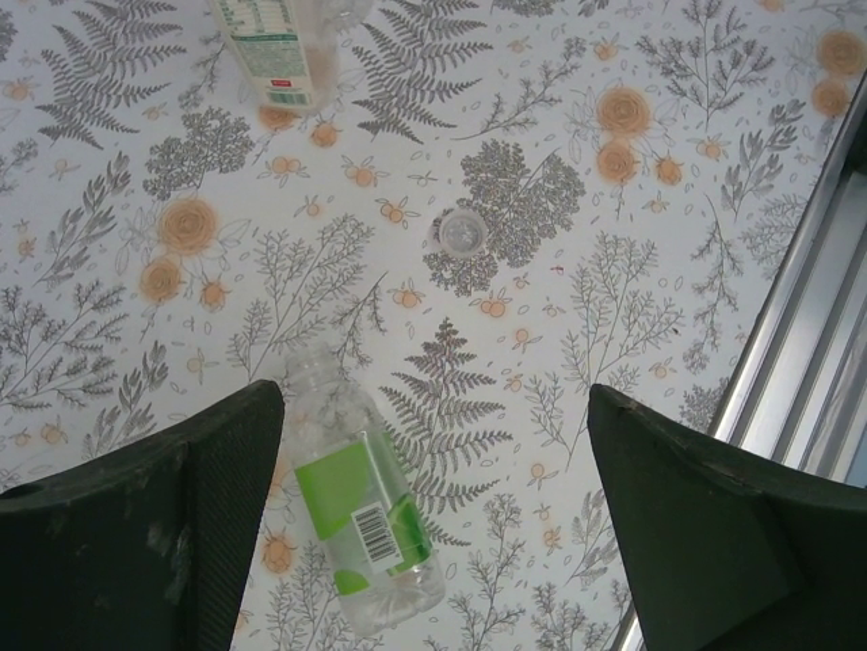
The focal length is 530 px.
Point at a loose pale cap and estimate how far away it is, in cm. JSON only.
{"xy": [461, 231], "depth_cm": 37.3}
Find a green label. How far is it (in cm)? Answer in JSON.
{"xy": [355, 502], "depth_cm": 28.3}
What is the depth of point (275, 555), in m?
0.332
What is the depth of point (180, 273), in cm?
36.3
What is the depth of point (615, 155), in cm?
38.5
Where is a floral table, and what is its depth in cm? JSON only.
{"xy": [650, 299], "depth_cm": 36.6}
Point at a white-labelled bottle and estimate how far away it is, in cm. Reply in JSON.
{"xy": [278, 48], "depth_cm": 31.6}
